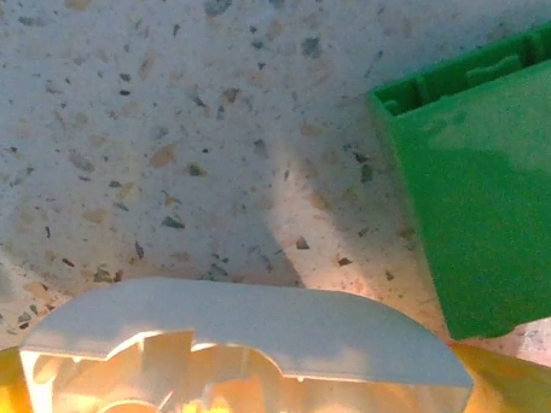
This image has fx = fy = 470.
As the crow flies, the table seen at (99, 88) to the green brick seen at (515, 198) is 6.1 centimetres.
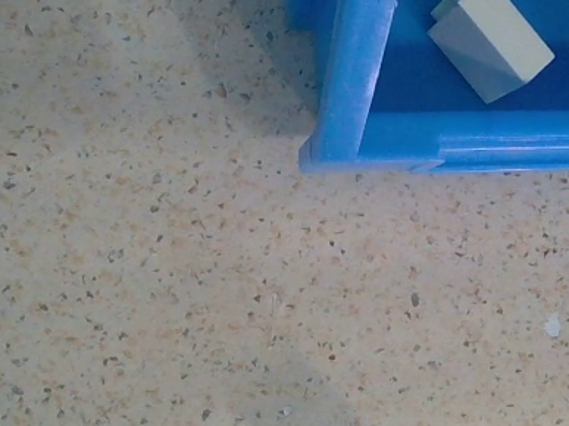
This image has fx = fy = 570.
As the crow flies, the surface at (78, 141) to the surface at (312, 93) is 9.1 centimetres.
